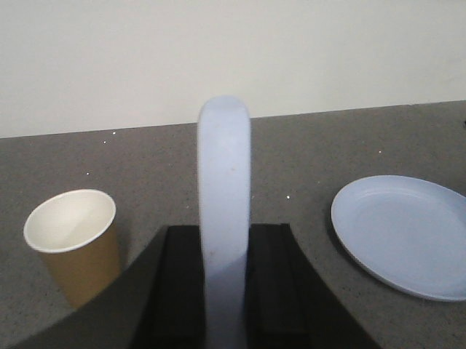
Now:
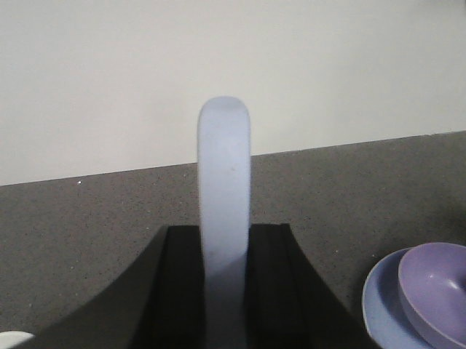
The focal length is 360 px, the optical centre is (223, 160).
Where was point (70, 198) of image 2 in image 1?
[104, 145]
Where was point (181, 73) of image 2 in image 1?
[195, 43]
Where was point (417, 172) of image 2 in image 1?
[394, 131]
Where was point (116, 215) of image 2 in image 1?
[141, 156]
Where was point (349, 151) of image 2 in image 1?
[338, 116]
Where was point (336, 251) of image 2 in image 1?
[317, 181]
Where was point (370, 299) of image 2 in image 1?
[337, 206]
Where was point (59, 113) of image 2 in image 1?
[97, 74]
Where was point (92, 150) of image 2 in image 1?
[121, 108]
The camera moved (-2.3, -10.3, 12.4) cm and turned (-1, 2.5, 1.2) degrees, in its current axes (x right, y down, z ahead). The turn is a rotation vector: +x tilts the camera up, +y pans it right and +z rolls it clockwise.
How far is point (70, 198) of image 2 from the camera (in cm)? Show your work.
Same point in image 1: (104, 145)
Lens distortion: small
Without the rotation = (104, 145) rotated by (1, -2.5, -1.2) degrees = (86, 141)
Disparity in y = 141 - 198 = -57 px
Pixels from centre = 141 - 160 = -19 px
Depth = (focal length * move down - pixels from centre * move ahead) / disparity = (360 * (-10.3) - (-19) * 12.4) / (-57) = (-3708 - (-235.6)) / (-57) = -3472.4 / (-57) = 60.9 cm
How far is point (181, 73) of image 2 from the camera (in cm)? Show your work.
Same point in image 1: (195, 43)
Lens distortion: small
Without the rotation = (195, 43) rotated by (1, -2.5, -1.2) degrees = (176, 36)
Disparity in y = 36 - 73 = -37 px
Pixels from centre = 36 - 160 = -124 px
Depth = (focal length * move down - pixels from centre * move ahead) / disparity = (360 * (-10.3) - (-124) * 12.4) / (-37) = (-3708 - (-1537.6)) / (-37) = -2170.4 / (-37) = 58.7 cm
